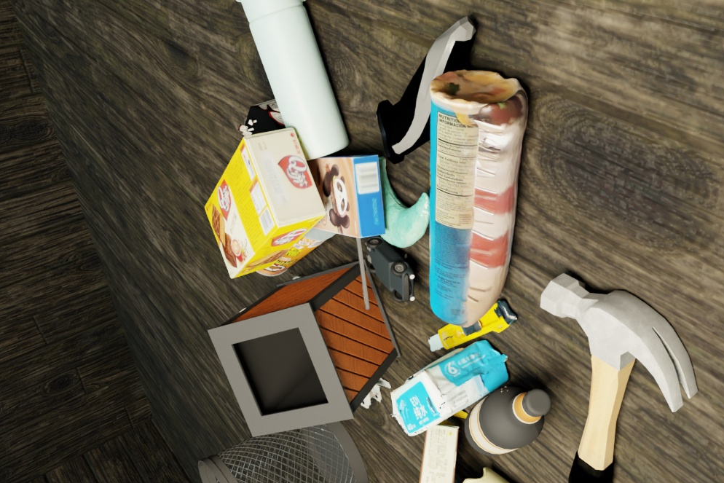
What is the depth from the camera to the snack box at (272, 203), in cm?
81.8
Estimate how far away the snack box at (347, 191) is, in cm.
76.9
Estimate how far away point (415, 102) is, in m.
0.569
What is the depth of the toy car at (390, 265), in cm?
78.4
